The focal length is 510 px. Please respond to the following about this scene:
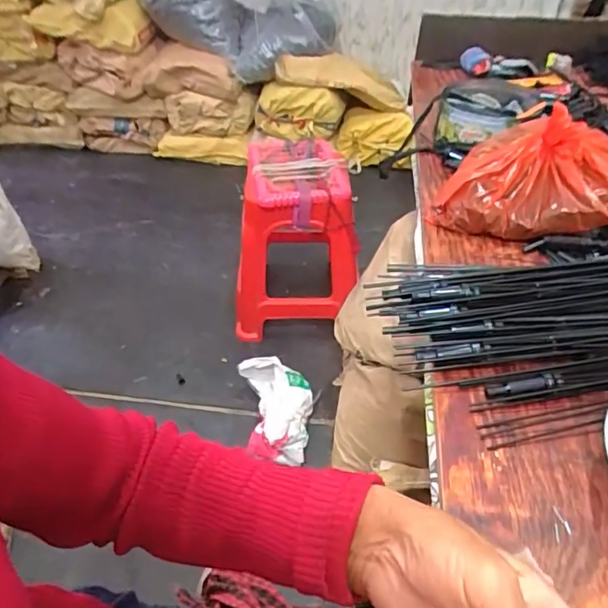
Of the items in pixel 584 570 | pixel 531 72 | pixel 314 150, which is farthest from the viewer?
pixel 314 150

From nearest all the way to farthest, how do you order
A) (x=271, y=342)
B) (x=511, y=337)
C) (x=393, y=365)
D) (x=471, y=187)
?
1. (x=511, y=337)
2. (x=471, y=187)
3. (x=393, y=365)
4. (x=271, y=342)

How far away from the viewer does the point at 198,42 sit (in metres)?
2.396

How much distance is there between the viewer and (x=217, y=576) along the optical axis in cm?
59.8

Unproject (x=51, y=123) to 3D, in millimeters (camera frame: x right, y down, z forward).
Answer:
(-1227, -875, 2463)

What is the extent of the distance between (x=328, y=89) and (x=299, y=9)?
1.104 ft

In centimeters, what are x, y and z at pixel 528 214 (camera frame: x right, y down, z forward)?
(31.7, -12.5, 71.4)

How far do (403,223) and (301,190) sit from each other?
0.329 meters

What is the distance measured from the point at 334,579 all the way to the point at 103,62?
8.179 feet

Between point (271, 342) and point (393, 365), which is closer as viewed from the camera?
point (393, 365)

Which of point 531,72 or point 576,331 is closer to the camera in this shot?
point 576,331

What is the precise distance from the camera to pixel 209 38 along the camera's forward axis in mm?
2338

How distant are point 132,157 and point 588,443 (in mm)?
2492

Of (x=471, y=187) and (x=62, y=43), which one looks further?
(x=62, y=43)

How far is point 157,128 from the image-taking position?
2.505 m

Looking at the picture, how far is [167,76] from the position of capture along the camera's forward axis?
2.207 m

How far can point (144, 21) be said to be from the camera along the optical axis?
2.126 m

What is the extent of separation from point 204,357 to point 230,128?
1.309 meters

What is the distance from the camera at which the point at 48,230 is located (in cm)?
195.1

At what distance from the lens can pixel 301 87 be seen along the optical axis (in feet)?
7.544

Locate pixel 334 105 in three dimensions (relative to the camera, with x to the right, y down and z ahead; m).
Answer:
(0.143, -0.935, 2.387)

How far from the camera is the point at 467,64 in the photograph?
1268 mm

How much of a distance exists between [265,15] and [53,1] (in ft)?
2.966
